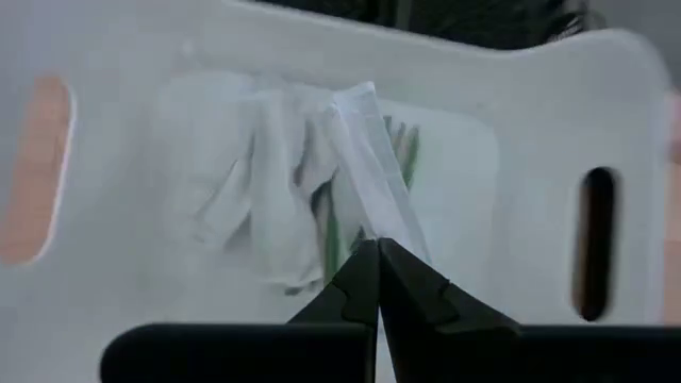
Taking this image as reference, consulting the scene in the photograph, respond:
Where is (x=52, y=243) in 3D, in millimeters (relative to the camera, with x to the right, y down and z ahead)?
(-133, 23, 155)

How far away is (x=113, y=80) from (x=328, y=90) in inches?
4.04

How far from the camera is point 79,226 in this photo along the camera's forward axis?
157mm

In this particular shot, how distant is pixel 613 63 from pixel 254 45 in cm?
13.4

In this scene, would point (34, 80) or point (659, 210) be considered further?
point (34, 80)

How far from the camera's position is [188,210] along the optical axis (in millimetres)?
160

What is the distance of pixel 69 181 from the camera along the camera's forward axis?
158mm

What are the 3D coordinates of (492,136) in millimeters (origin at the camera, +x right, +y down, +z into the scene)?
(80, -30, 183)

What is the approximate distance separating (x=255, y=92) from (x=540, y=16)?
50.4cm

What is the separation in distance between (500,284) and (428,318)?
139 mm

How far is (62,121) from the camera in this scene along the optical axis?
0.159 metres

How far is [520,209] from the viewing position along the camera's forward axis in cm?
17.8

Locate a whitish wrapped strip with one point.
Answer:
[396,236]

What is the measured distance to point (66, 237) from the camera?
0.156 meters

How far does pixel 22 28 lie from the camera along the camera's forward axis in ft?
0.520

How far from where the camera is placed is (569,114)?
0.138 m
